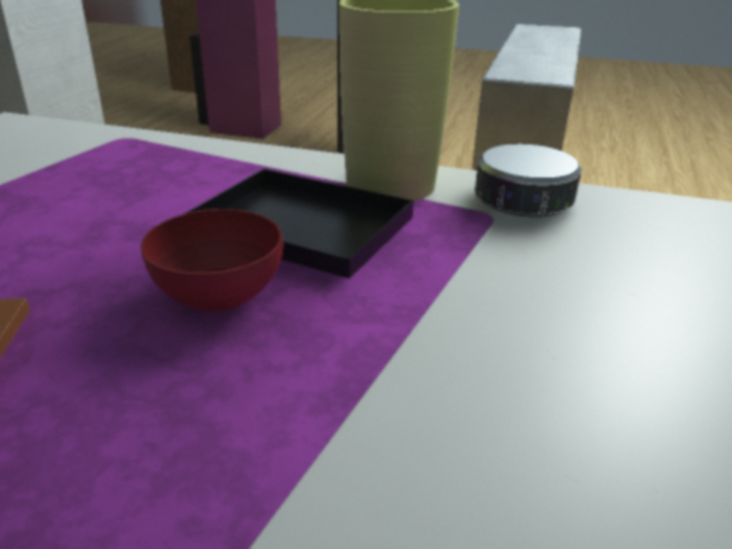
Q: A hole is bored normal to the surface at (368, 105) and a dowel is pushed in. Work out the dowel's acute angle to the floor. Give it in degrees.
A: 2°
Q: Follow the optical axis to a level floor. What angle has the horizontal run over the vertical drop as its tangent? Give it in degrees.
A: 59°
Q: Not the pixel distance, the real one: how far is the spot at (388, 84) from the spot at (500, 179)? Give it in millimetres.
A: 118 mm
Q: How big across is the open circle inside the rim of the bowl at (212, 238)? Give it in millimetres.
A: 84 mm
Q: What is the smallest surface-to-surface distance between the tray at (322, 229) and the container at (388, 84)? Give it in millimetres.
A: 13 mm
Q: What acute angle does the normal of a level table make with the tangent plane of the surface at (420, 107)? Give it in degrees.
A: 3°
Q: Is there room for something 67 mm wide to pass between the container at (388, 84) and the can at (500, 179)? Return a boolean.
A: false
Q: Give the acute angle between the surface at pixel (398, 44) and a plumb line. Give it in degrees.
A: 1°
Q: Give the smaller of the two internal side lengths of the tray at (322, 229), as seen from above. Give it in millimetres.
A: 107 mm
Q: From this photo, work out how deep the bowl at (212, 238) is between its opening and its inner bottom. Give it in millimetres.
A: 37 mm
